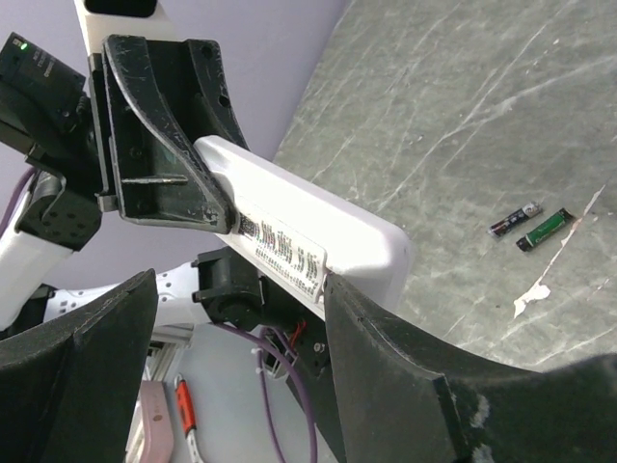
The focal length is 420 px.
<question>How far in front of the end effector tip, along its axis, is the battery located at column 554, row 222? (Unit: m) Digits only.</question>
<answer>0.126</answer>
<question>How far should the hand move laterally to line up with the battery located at column 554, row 222? (Unit: m) Digits only. Positive means right.</question>
<answer>0.233</answer>
